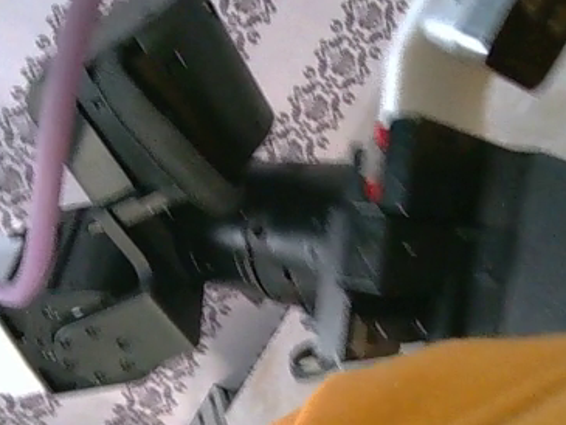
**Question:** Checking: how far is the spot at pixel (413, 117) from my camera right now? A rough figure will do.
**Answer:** 15 centimeters

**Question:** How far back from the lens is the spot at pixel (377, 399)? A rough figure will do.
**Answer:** 8 centimeters

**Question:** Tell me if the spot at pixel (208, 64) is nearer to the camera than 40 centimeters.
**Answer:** yes

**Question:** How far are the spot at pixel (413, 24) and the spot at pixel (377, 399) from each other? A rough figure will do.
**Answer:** 13 centimeters

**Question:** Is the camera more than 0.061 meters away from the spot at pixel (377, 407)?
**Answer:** yes

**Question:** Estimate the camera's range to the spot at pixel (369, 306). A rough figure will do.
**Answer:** 16 centimeters

